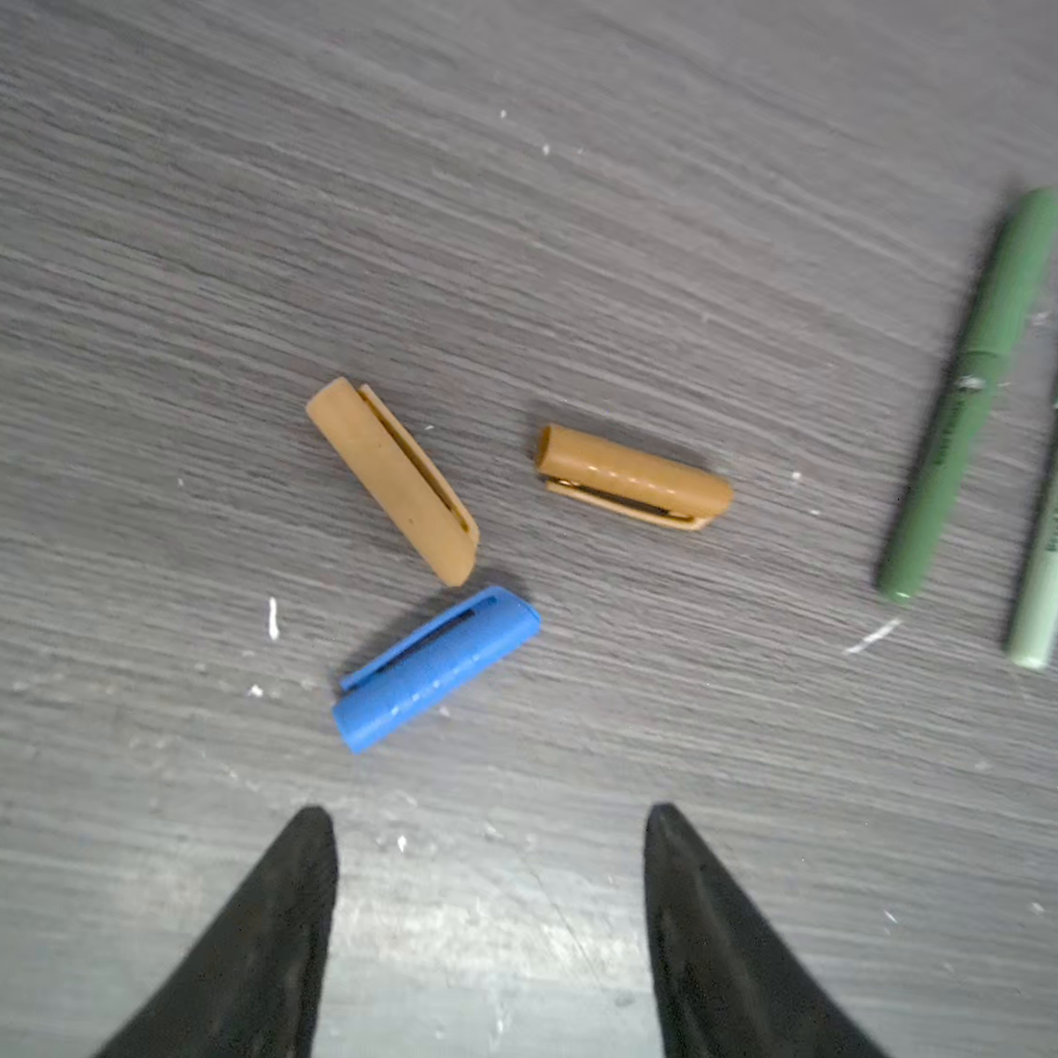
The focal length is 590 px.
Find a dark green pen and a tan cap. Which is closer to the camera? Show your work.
Dark green pen: at (1027, 240), depth: about 19.6 cm
Tan cap: at (621, 479), depth: about 16.5 cm
Depths: 16.5 < 19.6
Closer: tan cap
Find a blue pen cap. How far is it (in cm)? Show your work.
Location: (480, 630)
Edge pixels: (337, 726), (524, 601)
Size in pixels = sqrt((524 - 337)^2 + (726 - 601)^2) = 225 px
Actual size: about 5.7 cm
Distance = focal length * actual size / size in pixels = 590 * 5.7 / 225 = 14.9 cm
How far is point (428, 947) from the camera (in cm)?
16.4
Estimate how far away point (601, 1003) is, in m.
0.175
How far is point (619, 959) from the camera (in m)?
0.176
